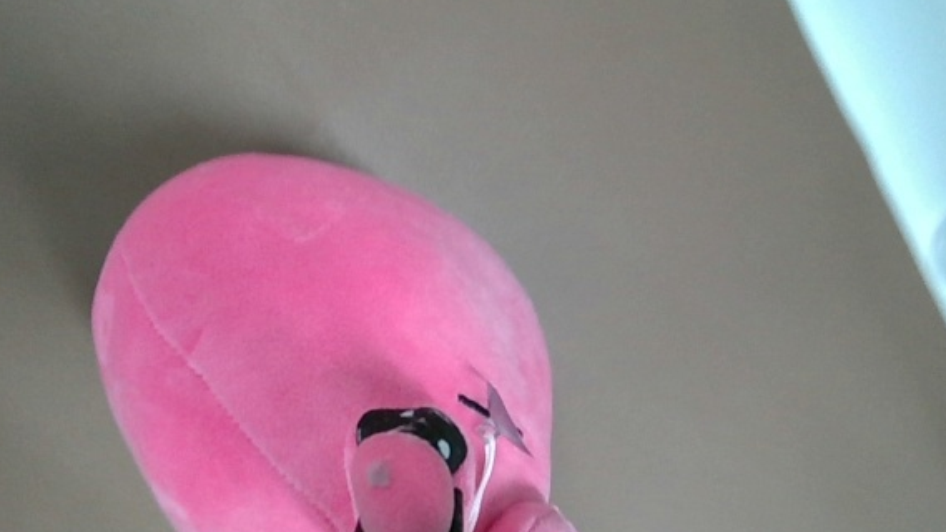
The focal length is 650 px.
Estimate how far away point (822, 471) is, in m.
0.458
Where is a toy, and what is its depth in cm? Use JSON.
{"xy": [325, 358], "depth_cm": 24.4}
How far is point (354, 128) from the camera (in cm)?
32.9
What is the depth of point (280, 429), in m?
0.231
